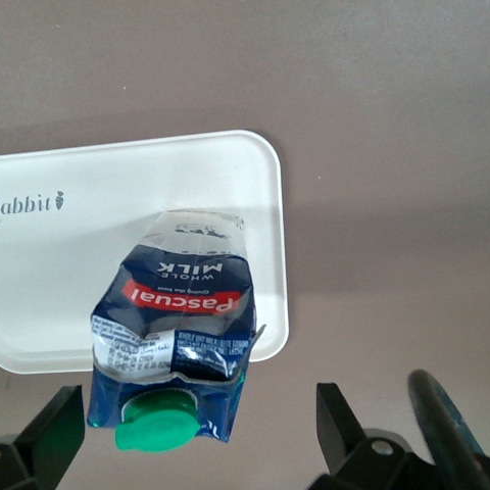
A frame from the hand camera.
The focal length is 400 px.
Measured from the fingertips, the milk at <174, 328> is 0.03 meters away.
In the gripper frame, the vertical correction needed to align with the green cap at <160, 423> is 0.01 meters down.
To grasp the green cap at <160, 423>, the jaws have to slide left.
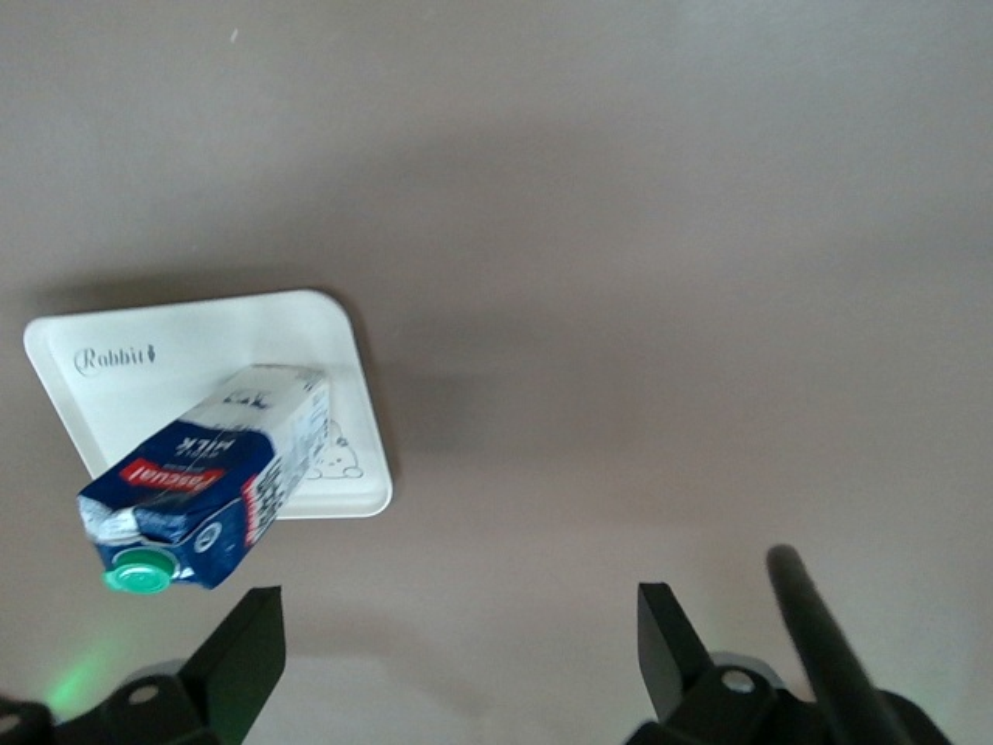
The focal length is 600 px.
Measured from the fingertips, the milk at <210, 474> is 0.26 meters away.
